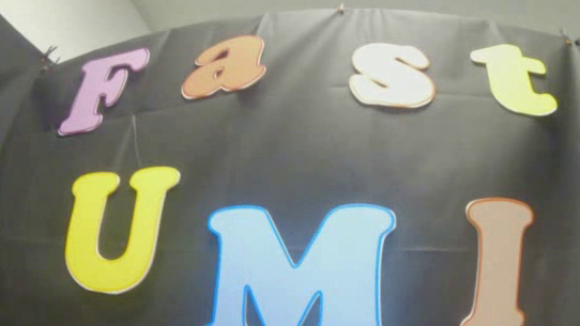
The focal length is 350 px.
closest to lens, the point at (173, 235) or the point at (301, 93) - The point at (173, 235)
camera range to the point at (195, 18) - 206 cm
viewer distance to the point at (426, 68) - 83 cm
the point at (390, 32) distance from lens - 94 cm
the point at (113, 148) distance from viewpoint - 79 cm
